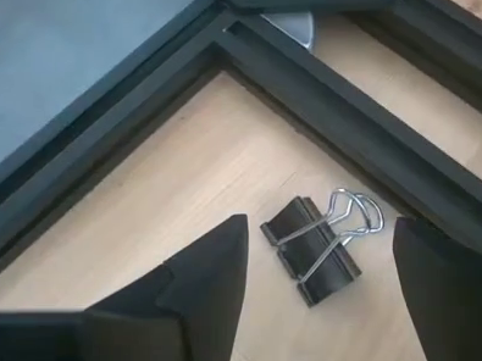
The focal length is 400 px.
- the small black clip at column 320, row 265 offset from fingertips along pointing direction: 13 mm
